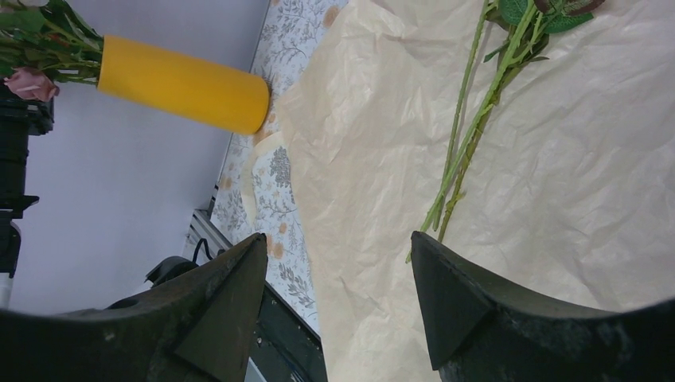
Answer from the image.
Input: Could you estimate how far the spot at pixel [369, 210] is from the camera? [millimetres] Answer in a sentence.
Output: The depth of the spot at pixel [369, 210] is 443 millimetres.
Input: Could you estimate how far the spot at pixel [605, 185] is from the camera? [millimetres] Answer in a sentence.
Output: The depth of the spot at pixel [605, 185] is 267 millimetres.
Input: Could you estimate how far the spot at pixel [349, 104] is from the camera? [millimetres] Answer in a sentence.
Output: The depth of the spot at pixel [349, 104] is 491 millimetres.
Input: Could you estimate how far the spot at pixel [98, 17] is from the camera? [millimetres] Answer in a sentence.
Output: The depth of the spot at pixel [98, 17] is 627 millimetres.
Input: Could you estimate how far the spot at pixel [610, 274] is from the camera? [millimetres] Answer in a sentence.
Output: The depth of the spot at pixel [610, 274] is 256 millimetres.
Input: Could you estimate how far the spot at pixel [186, 211] is from the camera? [millimetres] Answer in a sentence.
Output: The depth of the spot at pixel [186, 211] is 883 millimetres.
Input: Depth of the spot at pixel [563, 271] from the viewer? [millimetres] Answer in a sentence.
Output: Measured from the camera, the spot at pixel [563, 271] is 279 millimetres away.
Input: I need the actual distance from the spot at pixel [369, 210] to the spot at pixel [605, 185], not the on-screen one. [millimetres] Answer in a sentence.
Output: The spot at pixel [369, 210] and the spot at pixel [605, 185] sit about 247 millimetres from each other.
